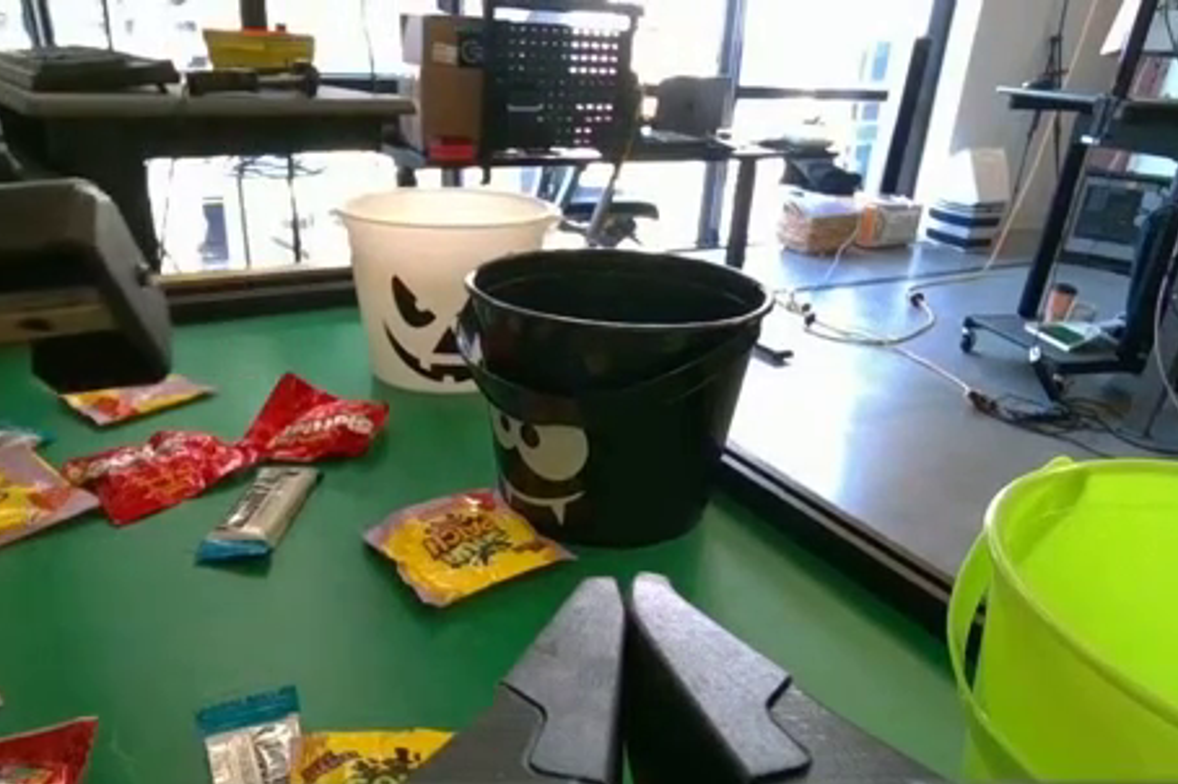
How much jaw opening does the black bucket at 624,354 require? About 11.7 cm.
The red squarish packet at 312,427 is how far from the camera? Looks like 49.0 cm.
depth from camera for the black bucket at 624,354 Around 35.1 cm.
